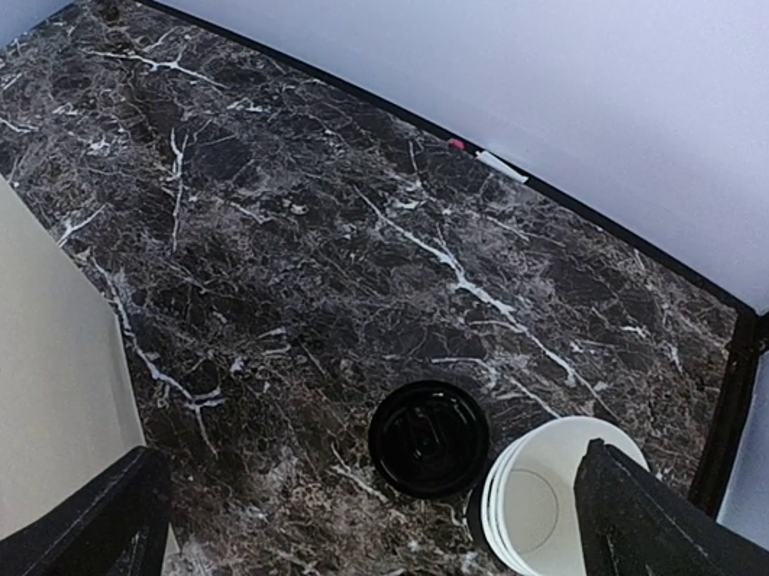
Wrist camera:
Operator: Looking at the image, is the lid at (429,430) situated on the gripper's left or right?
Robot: Looks like right.
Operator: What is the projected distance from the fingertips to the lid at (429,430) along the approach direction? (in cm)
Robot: 18.8 centimeters forward.
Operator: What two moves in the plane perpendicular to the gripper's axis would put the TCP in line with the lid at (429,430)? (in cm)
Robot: It's 4.2 centimeters right and 19.9 centimeters down in the gripper's frame.
